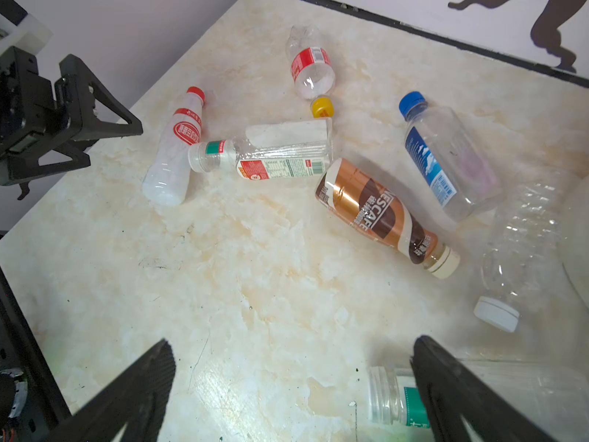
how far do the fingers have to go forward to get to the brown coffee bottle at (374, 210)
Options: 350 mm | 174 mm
174 mm
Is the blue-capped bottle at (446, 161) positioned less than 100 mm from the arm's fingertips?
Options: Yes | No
No
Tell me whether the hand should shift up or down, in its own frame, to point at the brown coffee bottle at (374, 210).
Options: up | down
down
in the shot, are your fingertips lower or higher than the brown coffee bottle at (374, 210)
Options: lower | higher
lower
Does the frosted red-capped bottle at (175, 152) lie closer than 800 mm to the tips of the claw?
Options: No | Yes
Yes
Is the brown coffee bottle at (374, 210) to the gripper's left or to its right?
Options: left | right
right
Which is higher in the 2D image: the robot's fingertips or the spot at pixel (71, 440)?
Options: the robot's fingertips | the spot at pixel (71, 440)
the robot's fingertips
